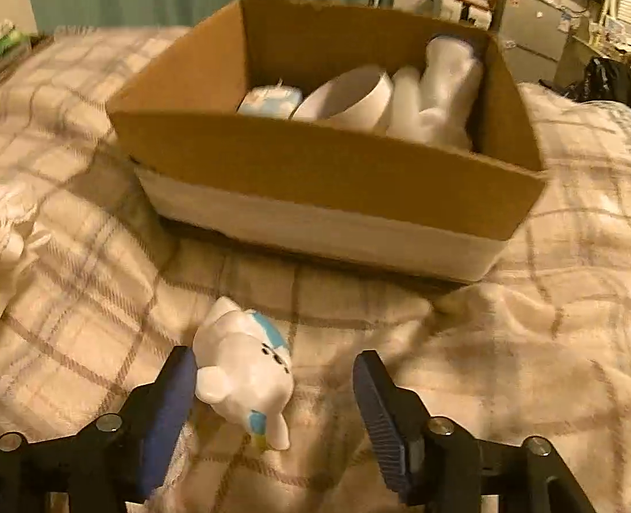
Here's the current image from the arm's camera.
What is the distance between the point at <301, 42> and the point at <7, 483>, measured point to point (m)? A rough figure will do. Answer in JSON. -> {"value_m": 0.33}
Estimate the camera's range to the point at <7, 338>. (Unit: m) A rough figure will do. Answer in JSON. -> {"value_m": 0.12}
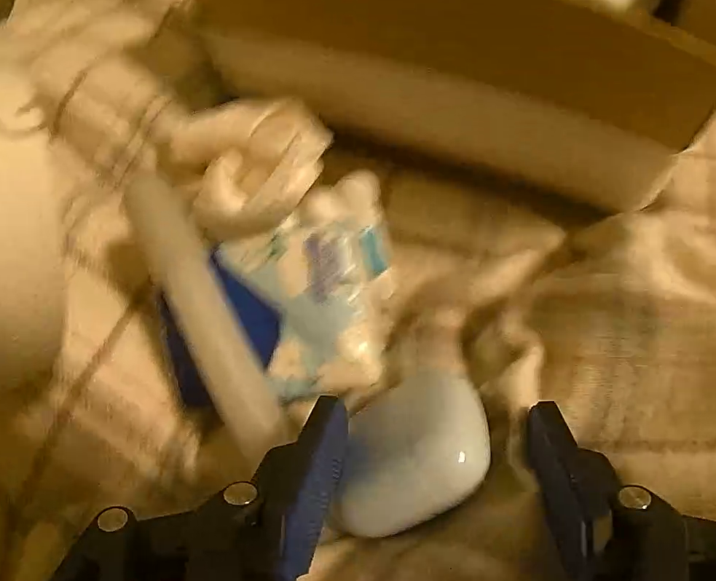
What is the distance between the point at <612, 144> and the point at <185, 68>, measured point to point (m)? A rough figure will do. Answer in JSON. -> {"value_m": 0.21}
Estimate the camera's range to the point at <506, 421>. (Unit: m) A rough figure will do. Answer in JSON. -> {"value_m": 0.11}
